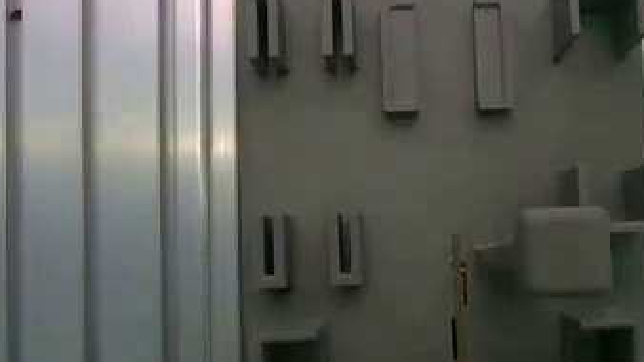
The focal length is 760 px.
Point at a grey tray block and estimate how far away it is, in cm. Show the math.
Location: (446, 138)
Edge pixels: (241, 191), (622, 180)
Apparent size = √((622 - 241)² + (191 - 180)²) = 381 px
Actual size ≈ 19.4 cm
Distance from the camera = focal length · actual size / apparent size = 760 · 19.4 / 381 = 38.7 cm
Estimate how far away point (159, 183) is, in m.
0.387
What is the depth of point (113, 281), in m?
0.384
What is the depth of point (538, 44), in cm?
38.8
